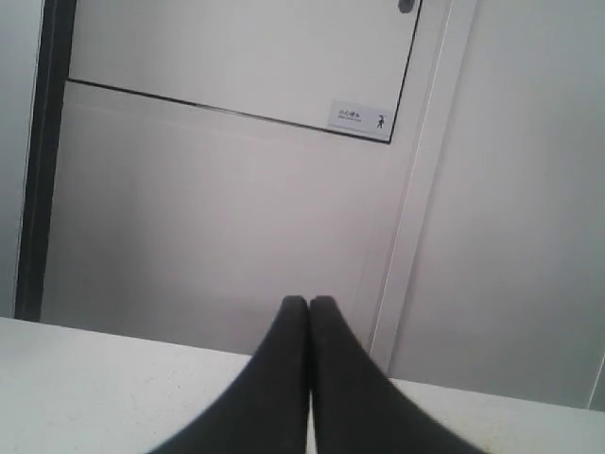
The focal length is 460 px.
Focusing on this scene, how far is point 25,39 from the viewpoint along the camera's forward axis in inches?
34.80

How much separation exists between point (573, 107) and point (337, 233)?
620mm

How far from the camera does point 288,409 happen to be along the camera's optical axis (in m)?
0.070

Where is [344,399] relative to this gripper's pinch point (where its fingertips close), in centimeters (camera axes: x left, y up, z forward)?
(-0.5, 0.2, -4.7)

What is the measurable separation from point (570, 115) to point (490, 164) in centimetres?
21.2

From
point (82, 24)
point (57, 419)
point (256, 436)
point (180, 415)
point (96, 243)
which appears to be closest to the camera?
point (256, 436)

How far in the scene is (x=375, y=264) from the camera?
113.8 centimetres

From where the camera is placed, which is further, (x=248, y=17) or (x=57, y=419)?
(x=248, y=17)

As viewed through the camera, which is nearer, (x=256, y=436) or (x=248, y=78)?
(x=256, y=436)

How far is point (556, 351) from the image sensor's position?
1.203m

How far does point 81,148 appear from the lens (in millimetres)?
1052

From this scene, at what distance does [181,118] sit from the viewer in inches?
41.51

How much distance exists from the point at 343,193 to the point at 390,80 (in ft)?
0.913

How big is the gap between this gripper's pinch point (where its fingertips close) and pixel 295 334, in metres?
0.026

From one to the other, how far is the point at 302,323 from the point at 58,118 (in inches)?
42.77

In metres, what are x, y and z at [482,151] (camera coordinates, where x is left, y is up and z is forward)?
(-0.425, 0.127, 1.099)

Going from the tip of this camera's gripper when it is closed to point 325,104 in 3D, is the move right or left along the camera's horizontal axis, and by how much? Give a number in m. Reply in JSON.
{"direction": "right", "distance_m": 0.054}

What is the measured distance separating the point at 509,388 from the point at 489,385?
55 millimetres

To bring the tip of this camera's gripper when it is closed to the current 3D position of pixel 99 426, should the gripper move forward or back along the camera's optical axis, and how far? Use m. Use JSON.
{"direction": "forward", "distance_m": 0.400}

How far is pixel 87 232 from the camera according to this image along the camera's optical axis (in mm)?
1084

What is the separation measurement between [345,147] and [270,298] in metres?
0.408

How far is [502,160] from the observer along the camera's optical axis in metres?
1.105

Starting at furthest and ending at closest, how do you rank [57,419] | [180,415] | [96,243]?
[96,243], [180,415], [57,419]

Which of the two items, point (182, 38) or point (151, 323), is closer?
point (182, 38)

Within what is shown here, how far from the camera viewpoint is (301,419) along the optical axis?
68 millimetres

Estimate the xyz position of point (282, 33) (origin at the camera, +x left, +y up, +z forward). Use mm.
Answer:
(43, 382, 1035)

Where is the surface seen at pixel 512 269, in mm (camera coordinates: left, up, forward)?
(-521, -155, 1157)
